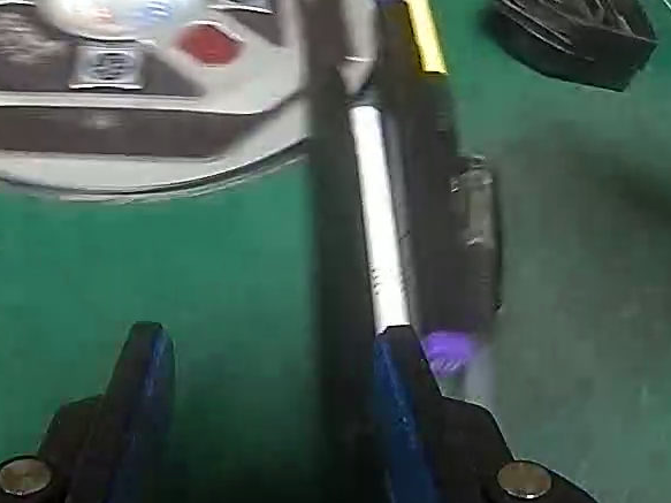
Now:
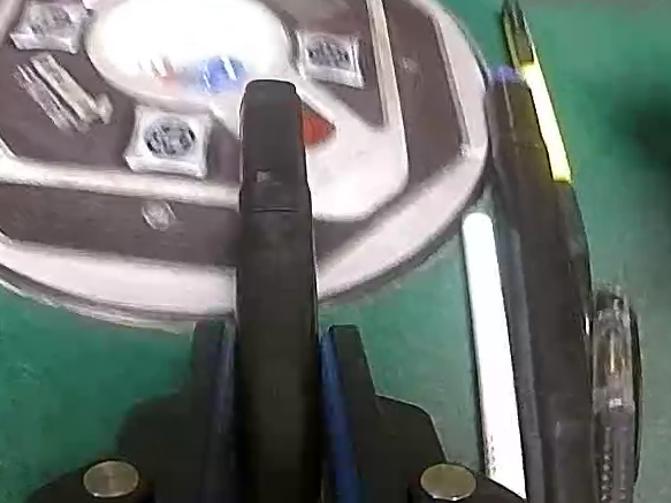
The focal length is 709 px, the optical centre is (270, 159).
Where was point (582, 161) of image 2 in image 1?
[460, 61]
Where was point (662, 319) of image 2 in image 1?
[532, 184]
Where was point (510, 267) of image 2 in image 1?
[389, 143]
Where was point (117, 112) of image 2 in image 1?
[66, 48]
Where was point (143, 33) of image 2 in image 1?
out of view
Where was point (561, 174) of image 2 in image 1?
[433, 68]
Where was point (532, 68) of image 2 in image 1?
out of view
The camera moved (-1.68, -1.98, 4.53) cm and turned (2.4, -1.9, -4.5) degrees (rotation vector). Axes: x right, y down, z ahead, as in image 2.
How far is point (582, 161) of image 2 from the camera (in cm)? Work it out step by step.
Same point in image 1: (460, 61)
Lens distortion: too large to triangulate
Depth by eye ≈ 20.8 cm
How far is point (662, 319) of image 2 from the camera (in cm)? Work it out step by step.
Same point in image 1: (532, 184)
Lens distortion: too large to triangulate
Depth by eye ≈ 16.9 cm
